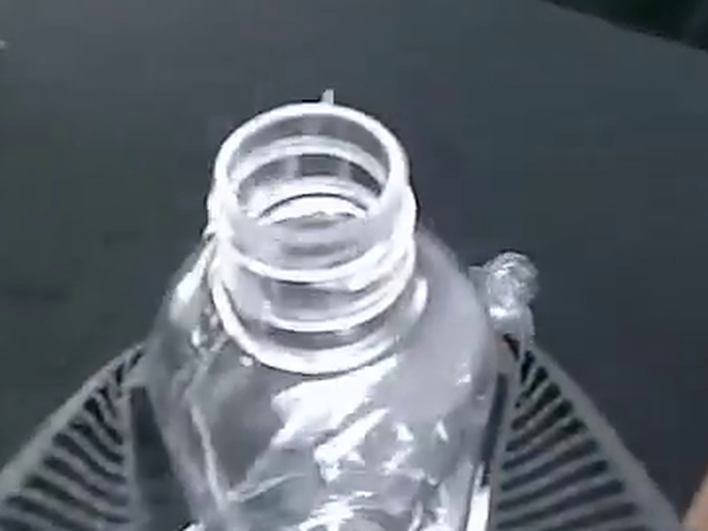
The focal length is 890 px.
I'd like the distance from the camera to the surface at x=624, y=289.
The surface at x=624, y=289 is at a depth of 33.5 cm.
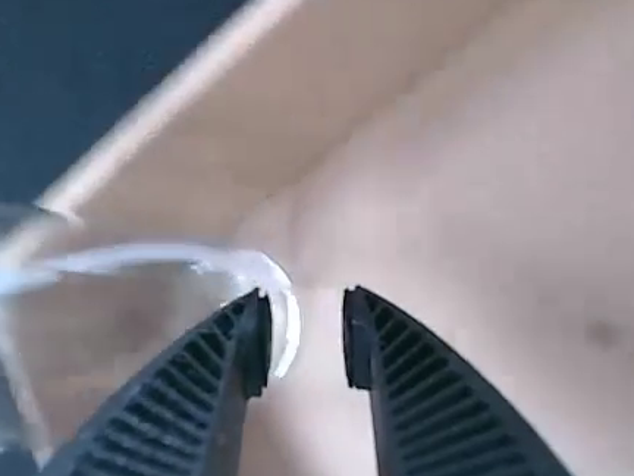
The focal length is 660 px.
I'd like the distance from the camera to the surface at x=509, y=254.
The surface at x=509, y=254 is at a depth of 14.8 cm.
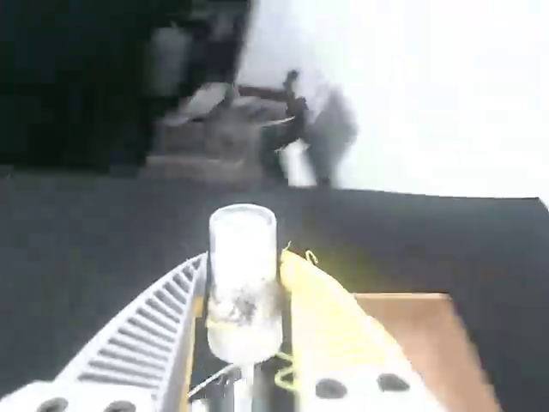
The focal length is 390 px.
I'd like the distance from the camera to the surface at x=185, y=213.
The surface at x=185, y=213 is at a depth of 47.6 cm.
